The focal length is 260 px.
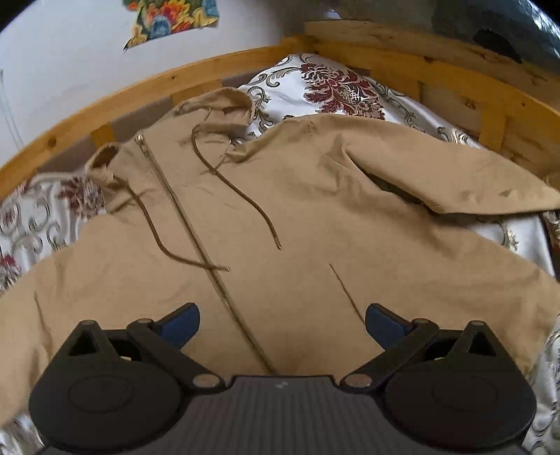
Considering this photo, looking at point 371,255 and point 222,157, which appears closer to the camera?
point 371,255

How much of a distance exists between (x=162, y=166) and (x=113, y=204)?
0.317 feet

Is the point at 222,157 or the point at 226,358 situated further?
the point at 222,157

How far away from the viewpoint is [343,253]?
0.292 m

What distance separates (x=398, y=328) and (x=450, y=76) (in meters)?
0.476

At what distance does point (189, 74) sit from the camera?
0.444m

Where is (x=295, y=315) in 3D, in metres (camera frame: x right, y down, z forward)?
(0.013, 0.071, 0.254)

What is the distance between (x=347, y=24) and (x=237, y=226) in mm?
538

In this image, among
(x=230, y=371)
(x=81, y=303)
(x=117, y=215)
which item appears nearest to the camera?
(x=230, y=371)

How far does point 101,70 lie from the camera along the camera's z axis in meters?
0.359

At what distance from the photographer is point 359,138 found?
13.97 inches

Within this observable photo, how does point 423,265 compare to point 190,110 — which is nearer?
point 423,265

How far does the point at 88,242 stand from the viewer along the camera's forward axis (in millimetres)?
301

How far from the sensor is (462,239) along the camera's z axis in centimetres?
24.8

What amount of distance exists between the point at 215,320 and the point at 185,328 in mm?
146

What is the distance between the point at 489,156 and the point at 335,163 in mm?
273

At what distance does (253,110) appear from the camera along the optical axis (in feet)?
1.258

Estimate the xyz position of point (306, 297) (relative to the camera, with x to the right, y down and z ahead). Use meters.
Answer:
(0.024, 0.056, 0.266)

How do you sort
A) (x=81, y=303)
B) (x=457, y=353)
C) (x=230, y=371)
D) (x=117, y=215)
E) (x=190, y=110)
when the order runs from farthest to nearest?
1. (x=190, y=110)
2. (x=117, y=215)
3. (x=81, y=303)
4. (x=230, y=371)
5. (x=457, y=353)

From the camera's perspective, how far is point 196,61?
1.580 feet

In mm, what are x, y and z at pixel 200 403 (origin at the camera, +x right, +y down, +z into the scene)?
(-19, 37, 50)

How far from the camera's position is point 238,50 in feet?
1.708

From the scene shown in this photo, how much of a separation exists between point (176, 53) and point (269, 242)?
1.654 feet
